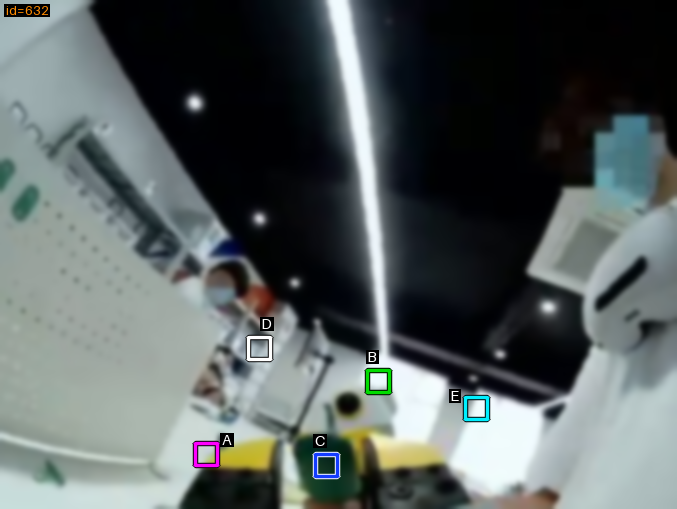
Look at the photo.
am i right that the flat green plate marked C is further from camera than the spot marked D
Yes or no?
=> No
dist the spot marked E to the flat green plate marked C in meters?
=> 6.21 meters
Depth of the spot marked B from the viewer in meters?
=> 5.70 meters
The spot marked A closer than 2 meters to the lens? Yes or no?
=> Yes
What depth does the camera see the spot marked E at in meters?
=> 4.91 meters
